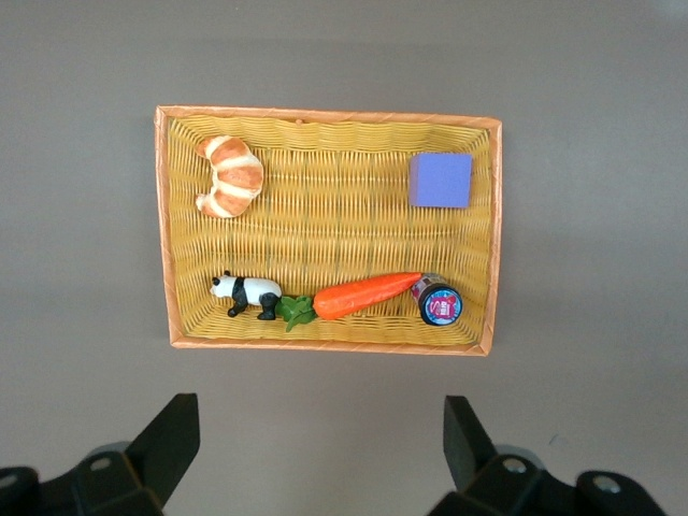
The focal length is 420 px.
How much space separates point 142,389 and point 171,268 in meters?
0.20

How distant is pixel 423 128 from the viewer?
483 mm

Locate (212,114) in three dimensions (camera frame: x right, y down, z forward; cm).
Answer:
(-15.3, -16.8, 47.1)

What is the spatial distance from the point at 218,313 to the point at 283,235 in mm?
133

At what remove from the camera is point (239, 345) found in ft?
1.66

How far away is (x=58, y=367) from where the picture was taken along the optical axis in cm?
57.2

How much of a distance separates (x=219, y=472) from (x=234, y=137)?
1.537 ft

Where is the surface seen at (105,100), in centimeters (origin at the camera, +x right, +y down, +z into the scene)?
(-30.6, -20.5, 52.2)

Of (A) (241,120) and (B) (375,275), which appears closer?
(A) (241,120)

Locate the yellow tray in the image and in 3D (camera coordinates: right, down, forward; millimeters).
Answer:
(323, 113), at (-27, -168, 468)

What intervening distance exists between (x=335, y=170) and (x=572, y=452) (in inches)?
20.85

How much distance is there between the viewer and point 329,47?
520 millimetres

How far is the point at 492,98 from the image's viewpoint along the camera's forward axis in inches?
20.91

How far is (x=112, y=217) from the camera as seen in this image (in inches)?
21.41

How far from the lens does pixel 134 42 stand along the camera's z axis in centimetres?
51.4

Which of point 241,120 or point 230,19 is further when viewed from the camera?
point 230,19

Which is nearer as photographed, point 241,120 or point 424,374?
point 241,120

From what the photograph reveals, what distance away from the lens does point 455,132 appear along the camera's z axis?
48.7 centimetres
